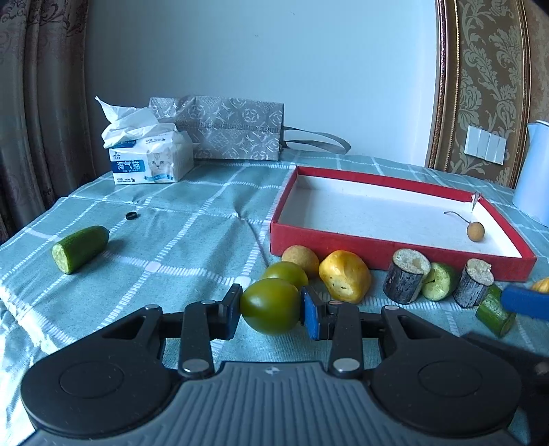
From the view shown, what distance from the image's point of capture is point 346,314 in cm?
9.0

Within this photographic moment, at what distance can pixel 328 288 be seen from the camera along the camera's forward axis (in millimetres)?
195

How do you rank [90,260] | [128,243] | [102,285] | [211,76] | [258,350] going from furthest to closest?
[211,76] > [128,243] > [90,260] > [102,285] > [258,350]

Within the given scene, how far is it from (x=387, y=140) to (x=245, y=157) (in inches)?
18.79

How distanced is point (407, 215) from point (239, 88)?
0.633 m

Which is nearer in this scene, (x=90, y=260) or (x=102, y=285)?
(x=102, y=285)

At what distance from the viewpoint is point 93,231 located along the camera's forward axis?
0.219m

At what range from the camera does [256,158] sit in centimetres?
47.1

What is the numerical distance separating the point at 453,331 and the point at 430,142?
62.9 centimetres

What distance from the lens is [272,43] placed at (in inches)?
24.26

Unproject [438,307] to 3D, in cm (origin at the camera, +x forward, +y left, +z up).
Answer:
(17.7, -14.1, -6.7)

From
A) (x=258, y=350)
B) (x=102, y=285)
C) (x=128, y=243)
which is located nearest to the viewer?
(x=258, y=350)

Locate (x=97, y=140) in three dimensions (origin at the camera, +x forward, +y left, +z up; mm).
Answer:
(834, 717, 365)

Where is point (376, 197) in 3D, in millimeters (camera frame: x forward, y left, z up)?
(361, -158, 47)

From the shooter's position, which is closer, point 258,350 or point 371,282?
point 258,350

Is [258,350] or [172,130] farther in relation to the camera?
[172,130]

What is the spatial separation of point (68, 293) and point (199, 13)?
855 millimetres

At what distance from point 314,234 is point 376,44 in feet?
2.269

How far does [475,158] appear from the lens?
1.909 ft

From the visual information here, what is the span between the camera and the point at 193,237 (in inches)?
10.29

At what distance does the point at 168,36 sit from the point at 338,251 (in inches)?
34.86

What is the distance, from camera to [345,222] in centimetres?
29.4

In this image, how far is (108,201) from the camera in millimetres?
337
